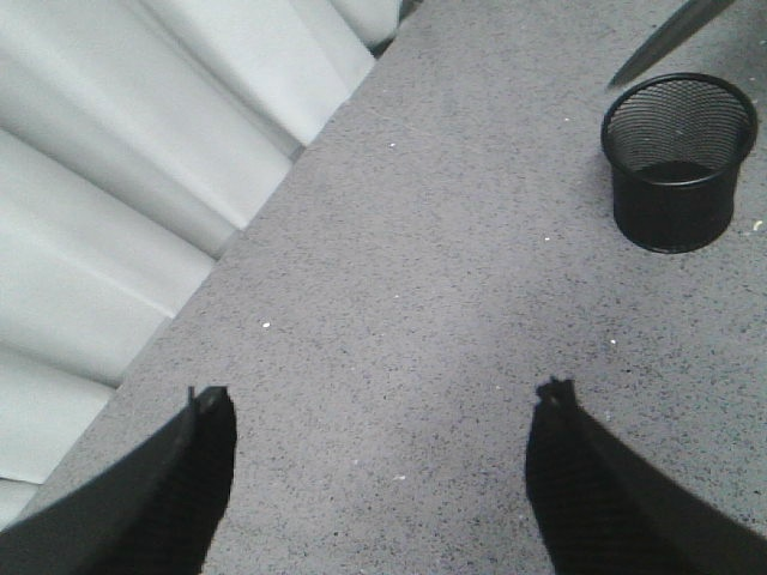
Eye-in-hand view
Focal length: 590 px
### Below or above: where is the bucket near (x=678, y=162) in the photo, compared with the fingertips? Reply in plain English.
The bucket near (x=678, y=162) appears above the fingertips in the photo.

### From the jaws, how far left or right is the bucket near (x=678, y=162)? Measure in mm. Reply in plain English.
Taken left-right from the claw, the bucket near (x=678, y=162) is located 232 mm to the right.

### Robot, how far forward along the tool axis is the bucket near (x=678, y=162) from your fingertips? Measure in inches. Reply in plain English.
The axial distance from the jaws to the bucket near (x=678, y=162) is 14.0 in.

